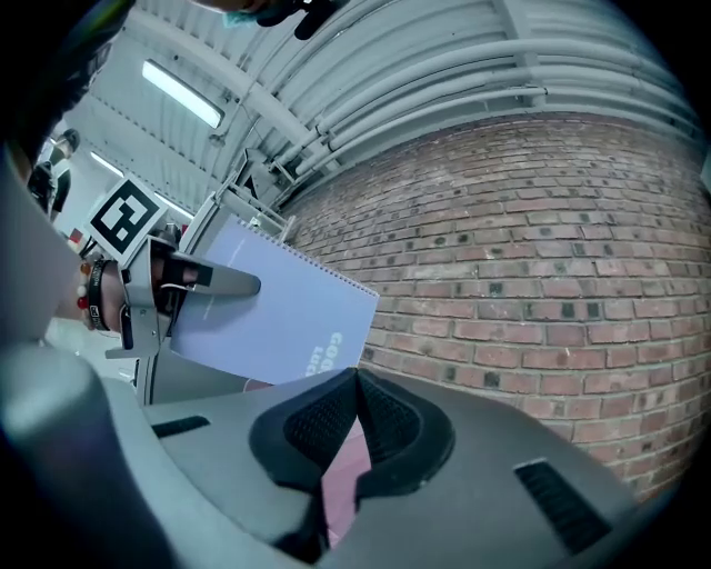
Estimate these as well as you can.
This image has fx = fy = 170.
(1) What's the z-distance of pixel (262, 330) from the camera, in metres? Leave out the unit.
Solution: 0.182
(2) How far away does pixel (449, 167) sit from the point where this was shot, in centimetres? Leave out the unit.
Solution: 65.4
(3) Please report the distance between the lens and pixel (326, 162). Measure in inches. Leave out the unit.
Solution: 50.6
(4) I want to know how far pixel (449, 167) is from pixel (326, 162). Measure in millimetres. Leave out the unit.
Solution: 1079
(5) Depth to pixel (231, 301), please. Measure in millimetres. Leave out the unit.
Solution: 164
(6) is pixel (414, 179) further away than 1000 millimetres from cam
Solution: No
